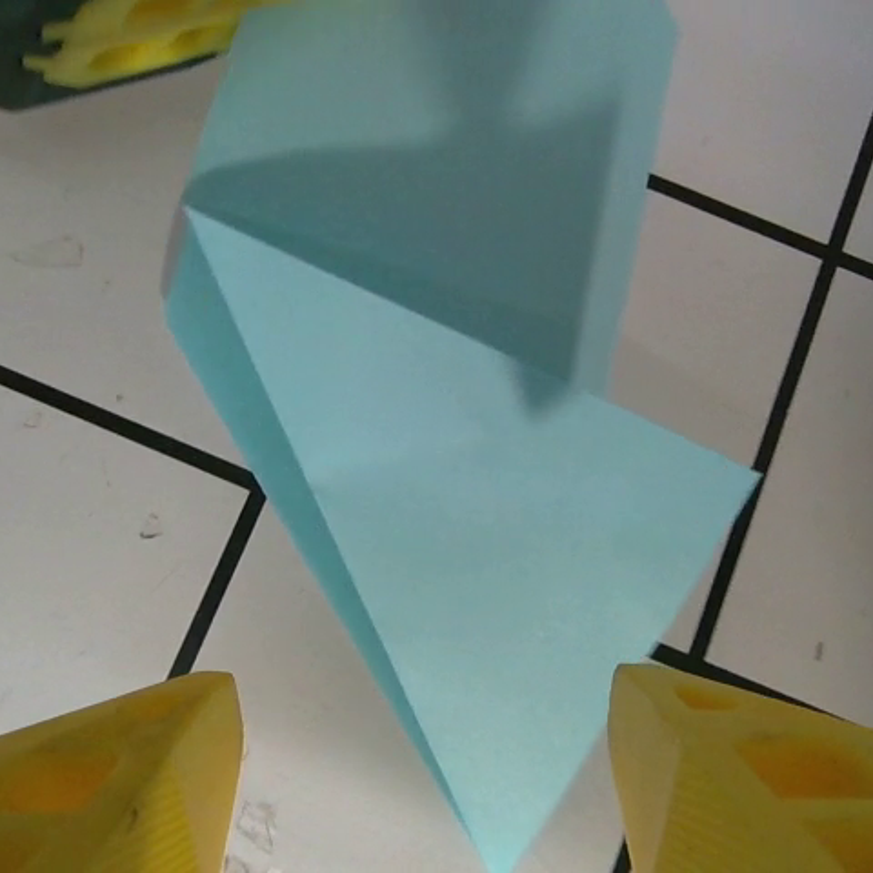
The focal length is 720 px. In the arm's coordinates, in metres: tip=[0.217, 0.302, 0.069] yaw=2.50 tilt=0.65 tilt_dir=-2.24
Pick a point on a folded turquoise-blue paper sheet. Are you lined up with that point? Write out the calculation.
Folded turquoise-blue paper sheet: pixel (444, 528)
Spot straight below the gripper: (417, 675)
Offset right in the image ≈ 0.004 m
Offset up in the image ≈ 0.024 m
Image right, in the arm's axes = (cos(yaw), sin(yaw)) = (cos(2.50), sin(2.50)) = (-0.801, 0.598)
Image up, in the arm's axes = (-sin(yaw), cos(yaw)) = (-0.598, -0.801)
Move = offset right * image right + offset up * image up = 0.004 * (-0.801, 0.598) + 0.024 * (-0.598, -0.801) = (-0.018, -0.017) m
New position = tip + move = (0.217, 0.302) + (-0.018, -0.017) = (0.199, 0.285) m
Distance to move = sqrt((-0.018)^2 + (-0.017)^2) = 0.025 m
Lined up (within 0.02 m)? 0.025 >= 0.02, so no
